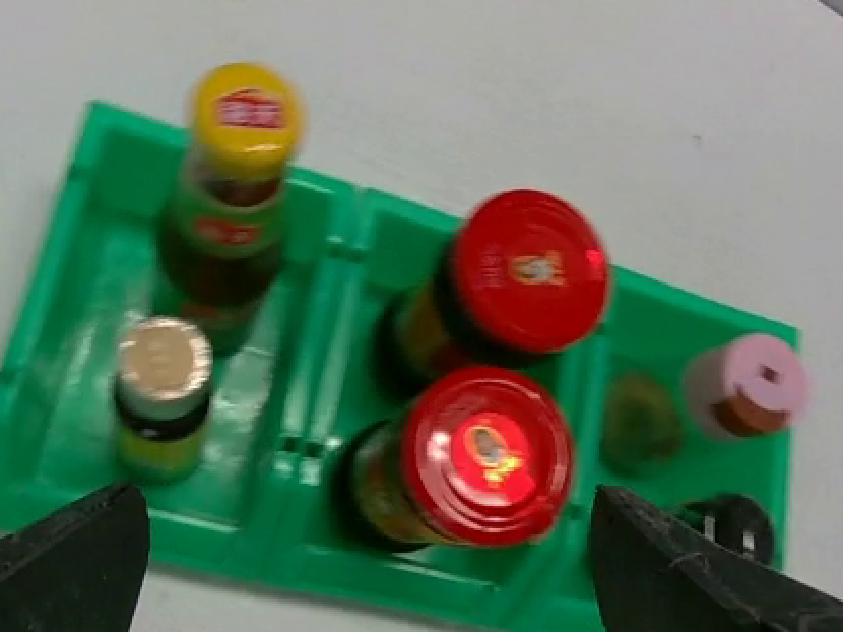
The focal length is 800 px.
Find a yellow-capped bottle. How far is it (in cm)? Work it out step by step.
Location: (220, 236)
Edge pixels: (173, 193), (284, 219)
Apparent size = √((284 − 173)² + (219 − 193)²) = 114 px
Real size ≈ 3.7 cm
Distance from the camera = focal length × real size ÷ apparent size = 800 × 3.7 ÷ 114 = 26.0 cm
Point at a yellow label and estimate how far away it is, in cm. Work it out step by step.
Location: (242, 110)
Edge pixels: (189, 120), (303, 120)
Apparent size = 303 − 189 = 114 px
Real size ≈ 3.3 cm
Distance from the camera = focal length × real size ÷ apparent size = 800 × 3.3 ÷ 114 = 23.2 cm
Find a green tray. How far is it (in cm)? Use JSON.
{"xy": [252, 521], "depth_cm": 34.0}
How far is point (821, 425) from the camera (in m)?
0.508
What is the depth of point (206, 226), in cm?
26.7
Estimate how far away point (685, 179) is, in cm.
51.5
